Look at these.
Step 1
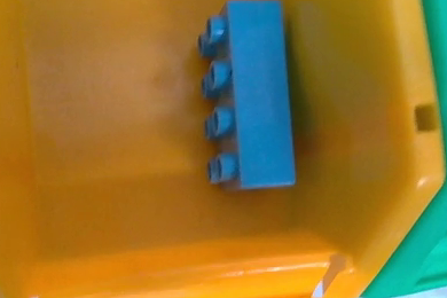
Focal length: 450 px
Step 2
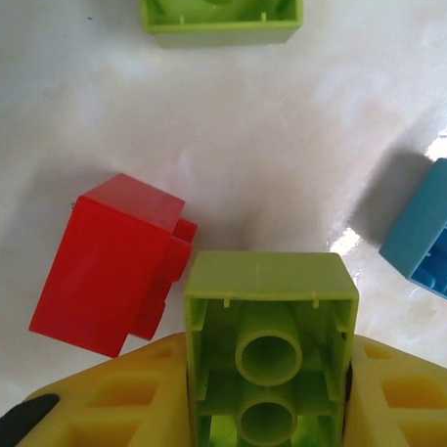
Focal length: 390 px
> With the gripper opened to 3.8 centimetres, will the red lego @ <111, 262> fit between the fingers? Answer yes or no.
yes
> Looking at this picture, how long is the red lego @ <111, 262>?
I'd guess 4.2 centimetres.
